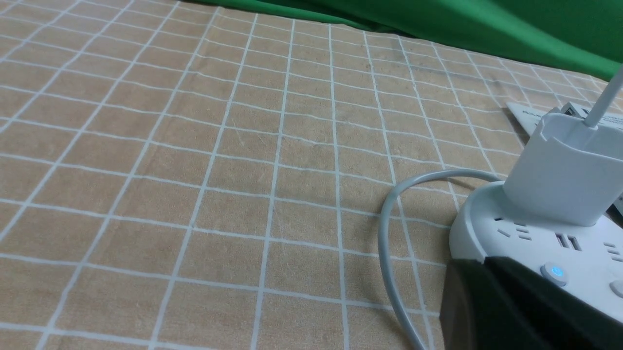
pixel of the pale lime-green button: not in frame
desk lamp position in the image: desk lamp not found
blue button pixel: (555,272)
